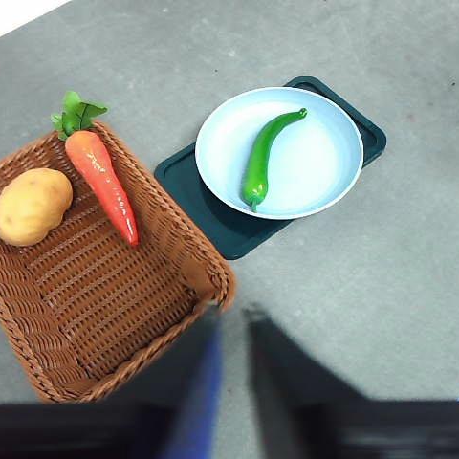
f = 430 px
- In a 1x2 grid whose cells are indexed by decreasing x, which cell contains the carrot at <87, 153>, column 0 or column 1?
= column 1
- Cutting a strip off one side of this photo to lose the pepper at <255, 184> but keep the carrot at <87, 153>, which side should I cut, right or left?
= right
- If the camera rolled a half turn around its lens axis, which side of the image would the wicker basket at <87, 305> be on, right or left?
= right
